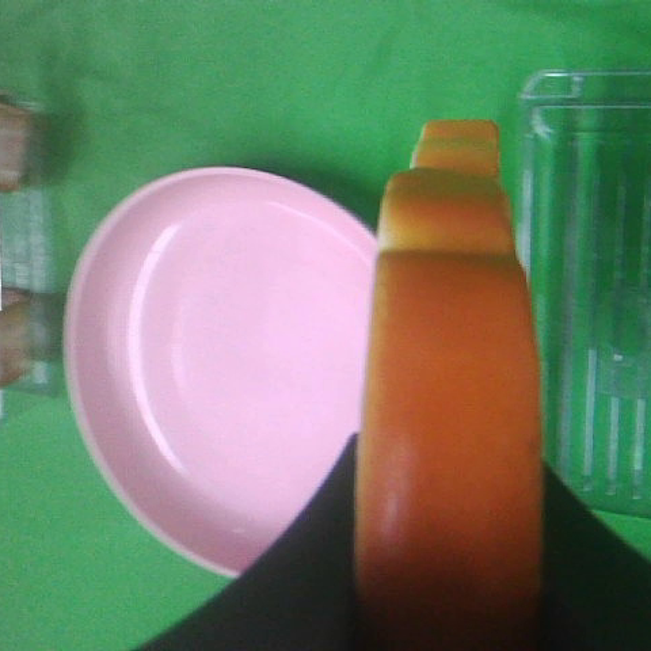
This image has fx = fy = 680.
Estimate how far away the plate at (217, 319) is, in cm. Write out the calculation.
Actual span ≈ 20.3 cm
Edge pixels: (194, 560), (231, 168)
Span in the image = √((231 − 194)² + (560 − 168)²) = 394 px
Depth = focal length × actual span ÷ span in the image = 680 × 20.3 ÷ 394 = 35.0 cm
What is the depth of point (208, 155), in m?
0.369
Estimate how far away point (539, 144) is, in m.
0.317
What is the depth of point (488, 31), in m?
0.320
